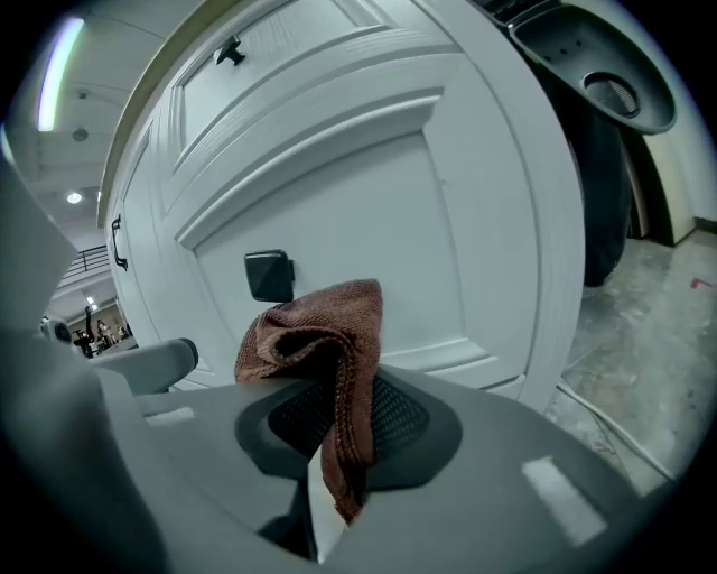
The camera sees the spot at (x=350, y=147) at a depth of 7 cm.
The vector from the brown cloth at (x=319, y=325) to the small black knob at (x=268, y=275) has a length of 4 cm.
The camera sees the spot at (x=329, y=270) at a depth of 10 cm.
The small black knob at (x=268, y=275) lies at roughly 9 cm from the camera.
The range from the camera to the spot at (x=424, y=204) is 8 cm.
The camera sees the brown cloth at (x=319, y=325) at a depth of 9 cm.
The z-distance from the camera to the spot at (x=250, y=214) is 10 cm.
